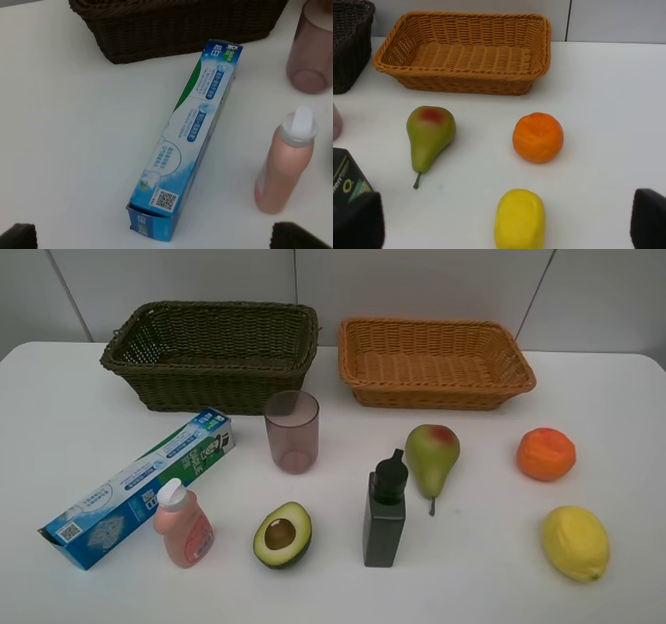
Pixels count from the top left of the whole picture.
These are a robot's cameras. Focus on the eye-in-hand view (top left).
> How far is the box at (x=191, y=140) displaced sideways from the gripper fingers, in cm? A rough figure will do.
It's 4cm to the right.
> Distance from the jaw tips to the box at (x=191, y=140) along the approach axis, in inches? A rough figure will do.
Looks like 9in.
